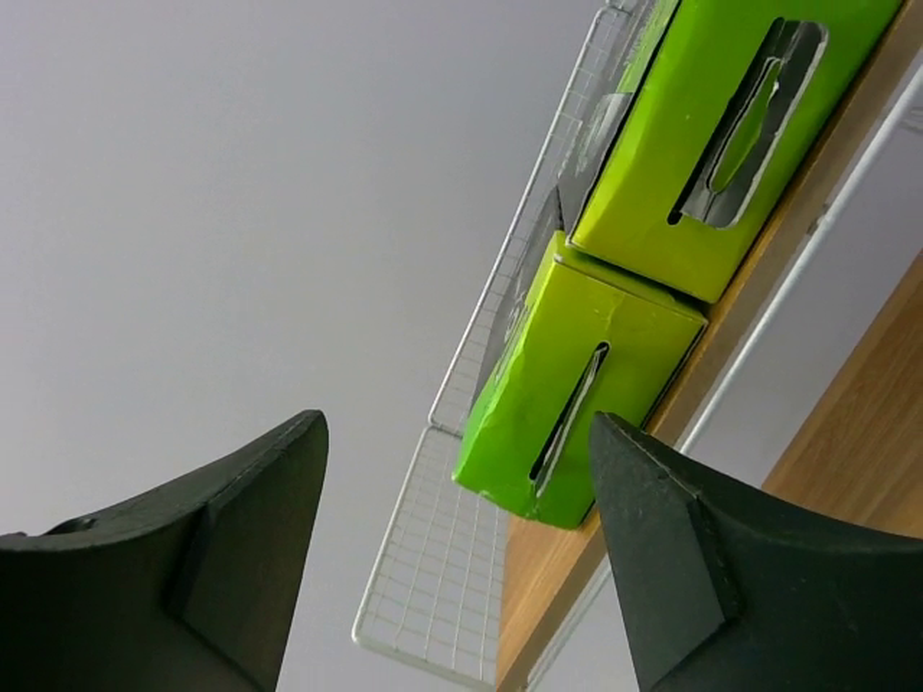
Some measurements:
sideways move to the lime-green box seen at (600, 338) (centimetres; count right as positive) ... 5.0
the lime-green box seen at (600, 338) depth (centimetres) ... 18.6
